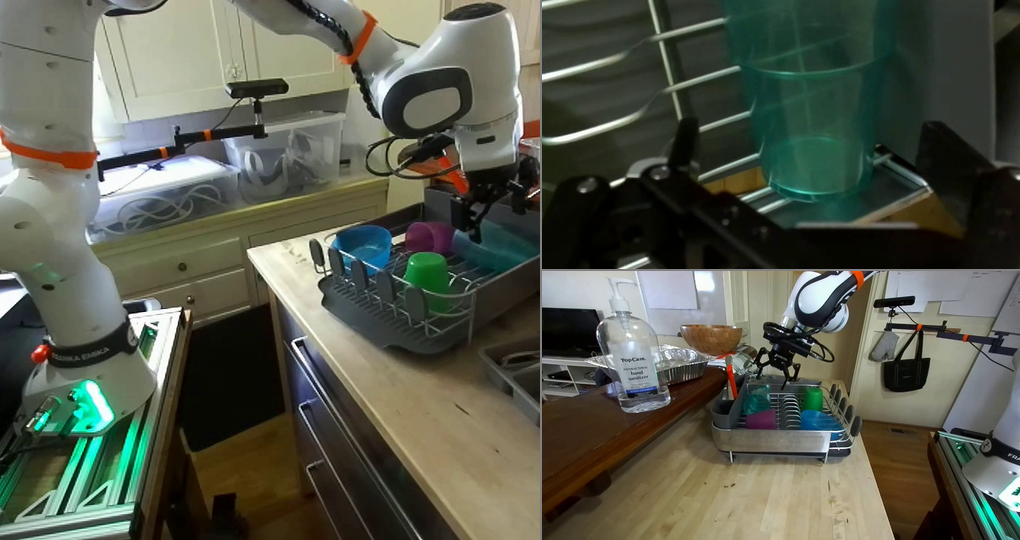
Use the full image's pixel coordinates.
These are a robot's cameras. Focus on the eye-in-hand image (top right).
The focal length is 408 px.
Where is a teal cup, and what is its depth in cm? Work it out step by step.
Pixel: (810, 53)
Opposite edges: (738, 67), (892, 45)
Span in pixels = √((892 − 738)² + (67 − 45)²) = 156 px
Actual span ≈ 7.4 cm
Depth = focal length × actual span / span in pixels = 408 × 7.4 / 156 = 19.4 cm
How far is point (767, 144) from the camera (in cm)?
21.9
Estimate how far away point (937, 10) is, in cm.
19.5
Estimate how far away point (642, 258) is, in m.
0.22
